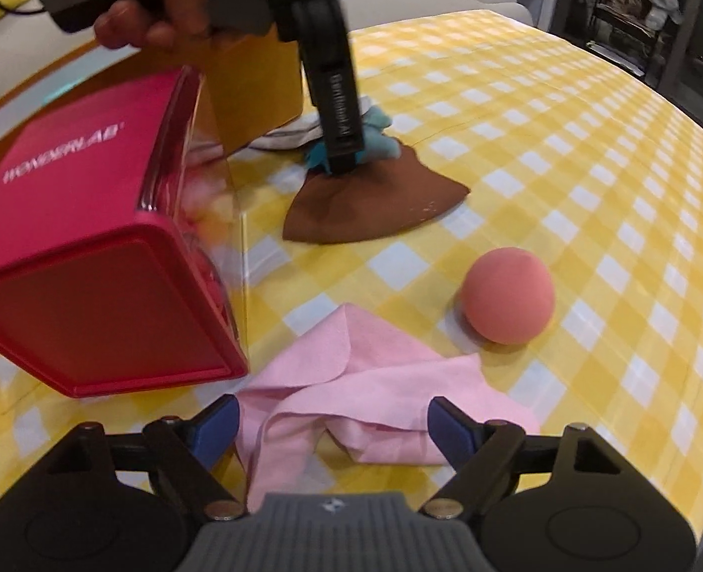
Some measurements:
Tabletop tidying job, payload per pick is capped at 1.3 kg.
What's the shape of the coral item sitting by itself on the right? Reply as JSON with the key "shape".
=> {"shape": "sphere"}
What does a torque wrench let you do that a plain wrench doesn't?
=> It lets you tighten a fastener to a set torque.
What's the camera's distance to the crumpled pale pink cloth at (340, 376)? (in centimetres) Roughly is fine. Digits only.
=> 16
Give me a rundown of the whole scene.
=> A table with a yellow and white checked cloth holds a red box marked WONDERLAB, a crumpled pink cloth and a coral-colored ball. Farther back there is a brown flat piece, something teal and a yellow-brown box. A black gripper with blue pads is at the bottom, and a hand and another black device reach in from the top.
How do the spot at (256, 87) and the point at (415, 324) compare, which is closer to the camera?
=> point at (415, 324)
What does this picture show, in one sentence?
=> A gripper's view of a checked tablecloth with a red box, a pink cloth, a ball and a few other items on it, while a second black device reaches in from above.
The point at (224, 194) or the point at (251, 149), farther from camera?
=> point at (251, 149)
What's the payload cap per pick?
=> The cap is 1.3 kg per pick.
